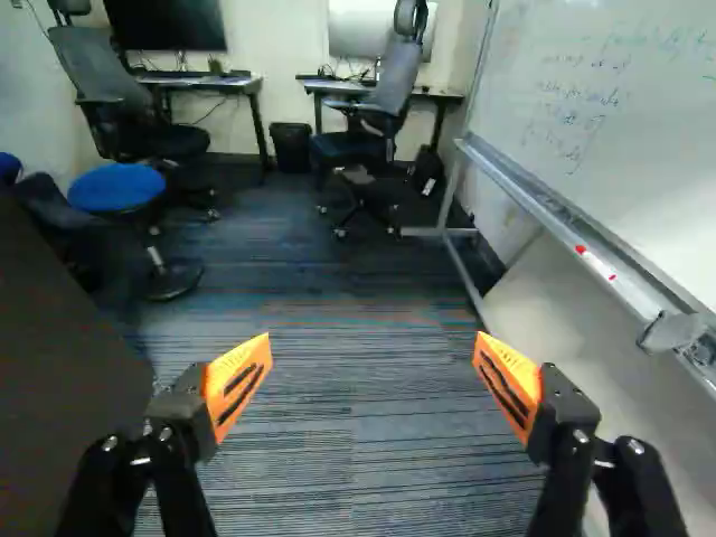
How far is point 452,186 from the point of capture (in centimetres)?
162.0

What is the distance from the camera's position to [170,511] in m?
0.080

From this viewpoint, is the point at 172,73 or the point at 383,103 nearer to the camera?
the point at 383,103

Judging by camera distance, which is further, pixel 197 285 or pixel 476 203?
pixel 476 203

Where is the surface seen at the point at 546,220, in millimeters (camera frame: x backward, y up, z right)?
(-787, 173, 530)

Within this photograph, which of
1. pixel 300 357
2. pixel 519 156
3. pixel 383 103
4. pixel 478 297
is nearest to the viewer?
pixel 519 156

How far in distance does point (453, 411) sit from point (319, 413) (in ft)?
1.663

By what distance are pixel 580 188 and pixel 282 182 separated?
2.283 m

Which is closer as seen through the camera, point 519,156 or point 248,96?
point 519,156

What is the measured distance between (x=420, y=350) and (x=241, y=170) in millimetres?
2453

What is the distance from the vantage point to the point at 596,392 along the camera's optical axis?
80.0cm

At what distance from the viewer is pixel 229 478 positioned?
81.7 centimetres

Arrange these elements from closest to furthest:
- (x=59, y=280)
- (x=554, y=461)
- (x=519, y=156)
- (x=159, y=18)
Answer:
(x=554, y=461) < (x=59, y=280) < (x=519, y=156) < (x=159, y=18)

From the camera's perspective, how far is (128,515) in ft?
0.307

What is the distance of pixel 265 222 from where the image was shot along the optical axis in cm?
192.7

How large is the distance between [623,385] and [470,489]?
54.7cm

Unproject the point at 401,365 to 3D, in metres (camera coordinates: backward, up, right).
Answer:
(-1.147, -0.370, 0.143)

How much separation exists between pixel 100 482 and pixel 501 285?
1.415 metres

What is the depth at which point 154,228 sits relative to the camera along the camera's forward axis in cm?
174.5

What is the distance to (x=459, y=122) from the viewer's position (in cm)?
219.8

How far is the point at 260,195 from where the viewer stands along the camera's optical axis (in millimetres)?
2244

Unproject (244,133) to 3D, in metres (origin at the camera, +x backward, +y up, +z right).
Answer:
(-2.637, 1.443, -1.223)

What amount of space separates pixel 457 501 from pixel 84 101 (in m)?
2.267
